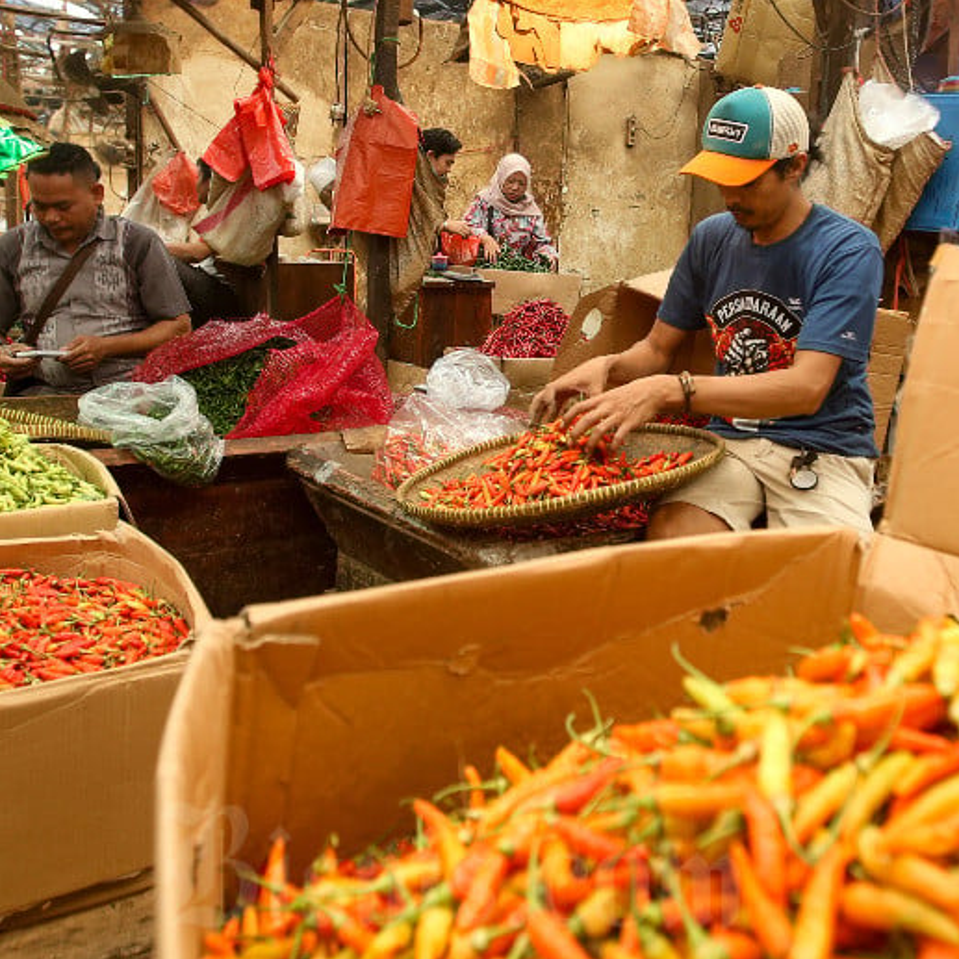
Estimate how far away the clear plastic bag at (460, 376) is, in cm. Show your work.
Edge pixels: (422, 386), (510, 385)
True span ≈ 41.6 cm
Span in the image = sqrt((510 - 422)^2 + (386 - 385)^2) = 88 px
Focal length ≈ 920 px
Distance = focal length * true span / span in the image = 920 * 41.6 / 88 = 434.9 cm
